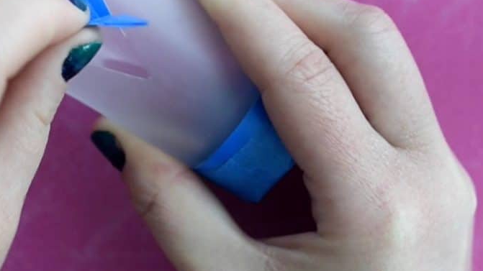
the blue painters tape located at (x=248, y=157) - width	21 millimeters
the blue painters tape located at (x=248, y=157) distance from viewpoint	282 millimeters
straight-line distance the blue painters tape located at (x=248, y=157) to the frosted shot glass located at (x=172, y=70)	32 millimeters
